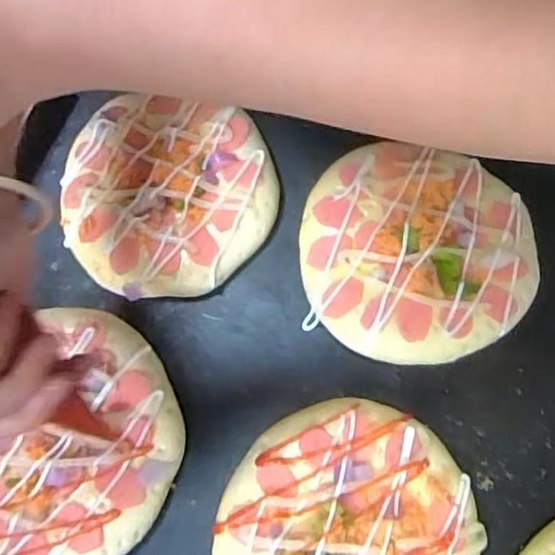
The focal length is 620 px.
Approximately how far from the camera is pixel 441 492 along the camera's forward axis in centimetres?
34.9

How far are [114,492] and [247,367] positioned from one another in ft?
0.34

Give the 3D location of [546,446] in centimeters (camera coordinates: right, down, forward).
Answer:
(16.3, 10.2, 36.2)

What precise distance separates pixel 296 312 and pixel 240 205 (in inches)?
3.21

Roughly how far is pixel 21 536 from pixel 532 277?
330 mm

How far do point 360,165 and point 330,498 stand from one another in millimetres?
206

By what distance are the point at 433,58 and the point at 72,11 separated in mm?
90

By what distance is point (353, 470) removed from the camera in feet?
1.15

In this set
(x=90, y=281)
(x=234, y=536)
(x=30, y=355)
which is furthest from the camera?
(x=90, y=281)

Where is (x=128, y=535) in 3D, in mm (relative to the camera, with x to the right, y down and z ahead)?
(-80, 143, 374)

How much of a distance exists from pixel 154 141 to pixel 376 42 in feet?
0.99

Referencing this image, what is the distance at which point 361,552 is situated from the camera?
33.5 centimetres

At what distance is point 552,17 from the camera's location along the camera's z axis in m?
0.15

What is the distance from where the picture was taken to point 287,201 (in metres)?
0.44

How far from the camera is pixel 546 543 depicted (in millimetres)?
334

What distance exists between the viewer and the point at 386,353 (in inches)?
14.82

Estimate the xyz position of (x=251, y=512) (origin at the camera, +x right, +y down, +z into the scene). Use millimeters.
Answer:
(-12, 129, 358)

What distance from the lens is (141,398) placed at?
0.39 m

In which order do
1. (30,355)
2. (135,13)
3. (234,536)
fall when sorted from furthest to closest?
1. (234,536)
2. (30,355)
3. (135,13)

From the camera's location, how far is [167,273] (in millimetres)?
417

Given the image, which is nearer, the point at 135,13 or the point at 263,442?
the point at 135,13

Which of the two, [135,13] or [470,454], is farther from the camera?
[470,454]

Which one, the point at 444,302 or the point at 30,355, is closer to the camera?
the point at 30,355
